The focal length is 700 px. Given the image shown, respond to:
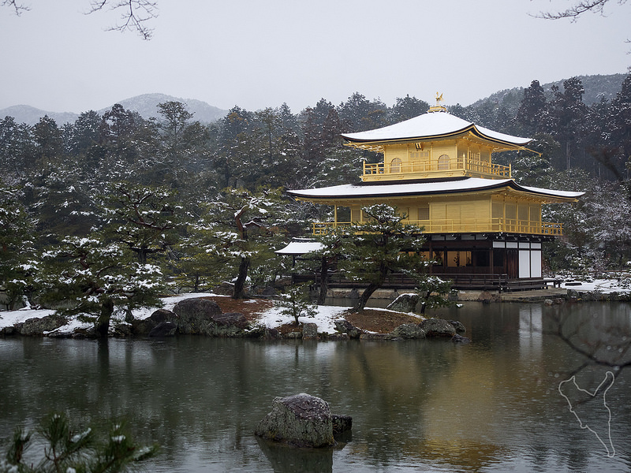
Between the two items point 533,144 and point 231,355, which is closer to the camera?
point 231,355

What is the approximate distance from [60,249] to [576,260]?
3077 cm

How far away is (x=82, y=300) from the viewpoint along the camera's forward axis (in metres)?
23.2

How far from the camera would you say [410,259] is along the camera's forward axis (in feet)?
81.4

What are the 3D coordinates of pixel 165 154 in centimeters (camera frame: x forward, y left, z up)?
(6531, 1407, 764)

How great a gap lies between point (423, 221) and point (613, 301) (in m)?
11.6

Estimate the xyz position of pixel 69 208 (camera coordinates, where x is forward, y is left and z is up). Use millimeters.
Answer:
(55094, 19404, 2211)

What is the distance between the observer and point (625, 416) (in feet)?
41.2

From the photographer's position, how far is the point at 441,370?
1722cm

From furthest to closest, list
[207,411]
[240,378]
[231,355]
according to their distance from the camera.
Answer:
[231,355], [240,378], [207,411]

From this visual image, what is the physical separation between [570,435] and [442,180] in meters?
32.1

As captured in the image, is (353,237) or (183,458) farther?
(353,237)

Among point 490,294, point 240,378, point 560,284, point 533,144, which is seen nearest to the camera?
point 240,378

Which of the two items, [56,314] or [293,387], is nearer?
[293,387]

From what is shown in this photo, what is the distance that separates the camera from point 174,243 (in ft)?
104

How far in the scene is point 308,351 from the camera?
20484 mm

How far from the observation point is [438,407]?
1340 cm

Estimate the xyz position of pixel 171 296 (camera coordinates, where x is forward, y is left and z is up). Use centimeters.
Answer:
(2953, 609, -252)

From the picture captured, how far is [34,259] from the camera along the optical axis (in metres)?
28.1

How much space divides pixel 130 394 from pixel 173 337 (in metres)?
9.22

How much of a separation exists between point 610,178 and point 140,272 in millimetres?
68053

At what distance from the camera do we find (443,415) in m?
12.8

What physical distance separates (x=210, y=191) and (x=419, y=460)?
2168 inches
